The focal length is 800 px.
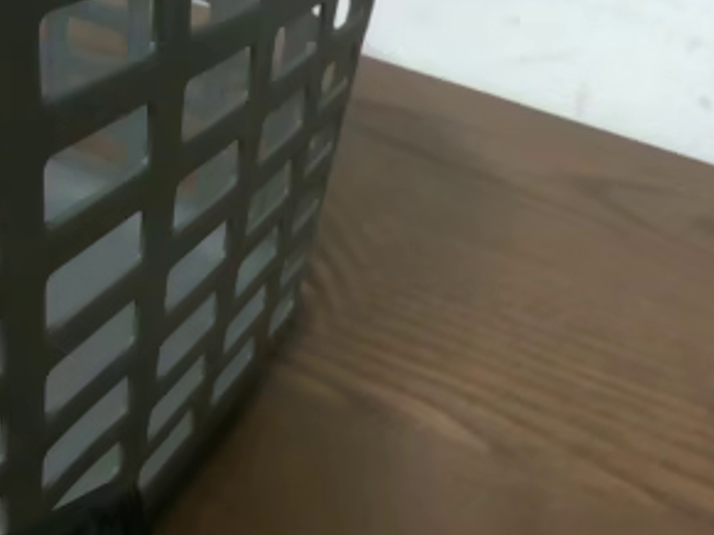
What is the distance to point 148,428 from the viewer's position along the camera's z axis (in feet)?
0.761

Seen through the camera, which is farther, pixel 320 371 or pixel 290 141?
pixel 320 371

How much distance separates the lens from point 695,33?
52.7 centimetres

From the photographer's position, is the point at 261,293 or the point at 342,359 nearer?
the point at 261,293

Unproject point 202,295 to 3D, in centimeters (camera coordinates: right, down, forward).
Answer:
(-3.8, 0.7, 21.6)

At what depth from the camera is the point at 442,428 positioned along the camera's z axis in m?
0.330

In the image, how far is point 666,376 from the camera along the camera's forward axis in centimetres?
36.8

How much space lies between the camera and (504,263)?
428 mm

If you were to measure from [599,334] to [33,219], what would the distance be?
0.306m

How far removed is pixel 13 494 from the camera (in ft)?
0.549

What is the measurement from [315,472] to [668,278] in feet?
0.788

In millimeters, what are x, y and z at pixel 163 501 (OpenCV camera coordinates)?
(-62, 77, 283)

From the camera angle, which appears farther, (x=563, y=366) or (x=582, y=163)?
(x=582, y=163)

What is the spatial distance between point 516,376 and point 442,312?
0.168 ft

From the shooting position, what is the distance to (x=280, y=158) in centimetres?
22.9

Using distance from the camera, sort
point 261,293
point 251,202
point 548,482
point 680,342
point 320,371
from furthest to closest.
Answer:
point 680,342 > point 320,371 > point 548,482 > point 261,293 > point 251,202

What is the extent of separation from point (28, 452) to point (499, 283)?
0.285 meters

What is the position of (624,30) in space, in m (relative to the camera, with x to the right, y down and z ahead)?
(0.192, -0.172, 0.547)

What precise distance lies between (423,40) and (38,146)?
0.519 meters

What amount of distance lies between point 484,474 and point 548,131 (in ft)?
1.080

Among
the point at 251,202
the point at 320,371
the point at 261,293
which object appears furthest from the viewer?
the point at 320,371

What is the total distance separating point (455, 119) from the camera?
56.4 centimetres

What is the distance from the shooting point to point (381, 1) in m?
0.612
